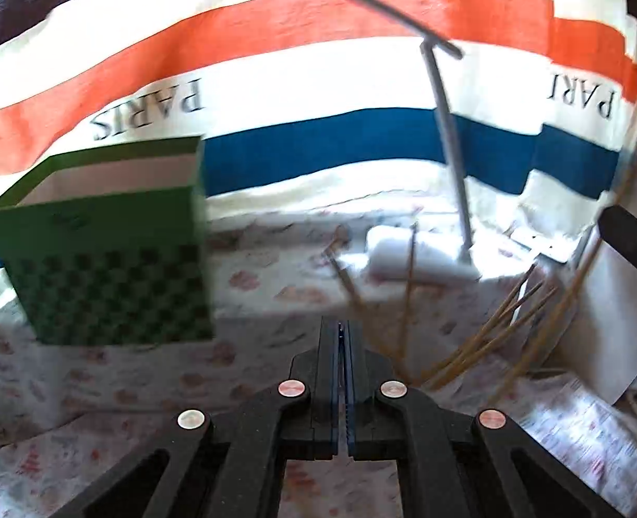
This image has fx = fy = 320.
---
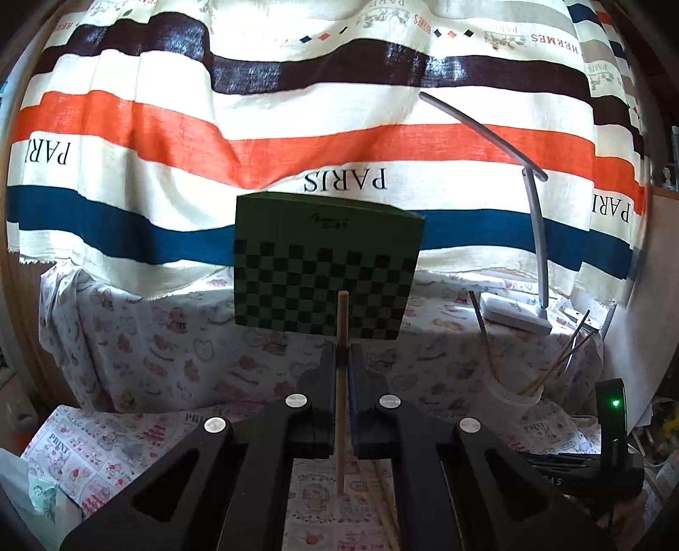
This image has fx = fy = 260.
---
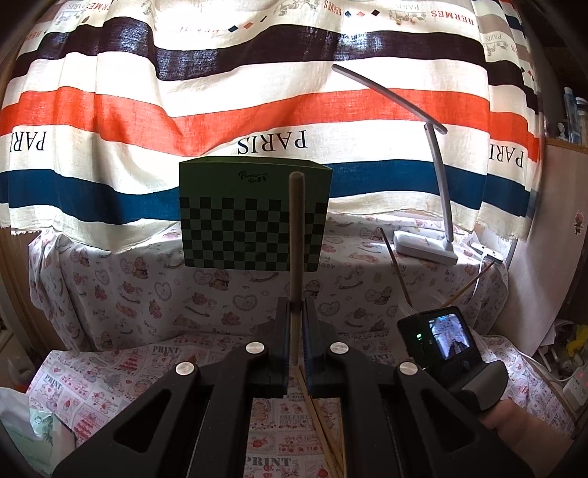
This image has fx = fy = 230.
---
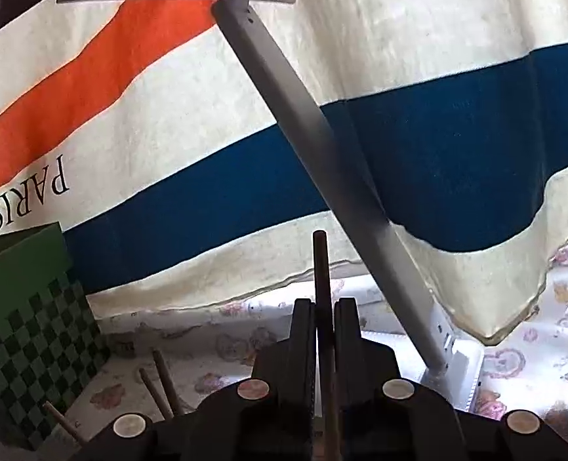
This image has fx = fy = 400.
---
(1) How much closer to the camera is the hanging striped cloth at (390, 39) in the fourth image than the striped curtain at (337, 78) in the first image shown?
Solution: 15.4 centimeters
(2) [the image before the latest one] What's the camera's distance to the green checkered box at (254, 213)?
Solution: ~25.0 centimeters
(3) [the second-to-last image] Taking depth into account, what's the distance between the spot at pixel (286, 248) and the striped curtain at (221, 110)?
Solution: ~20.7 centimeters
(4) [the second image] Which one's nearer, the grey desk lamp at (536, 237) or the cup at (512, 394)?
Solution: the cup
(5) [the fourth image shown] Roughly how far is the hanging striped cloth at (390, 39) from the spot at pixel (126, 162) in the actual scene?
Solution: ~23.1 centimeters
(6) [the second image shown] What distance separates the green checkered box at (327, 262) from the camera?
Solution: ~23.6 centimeters
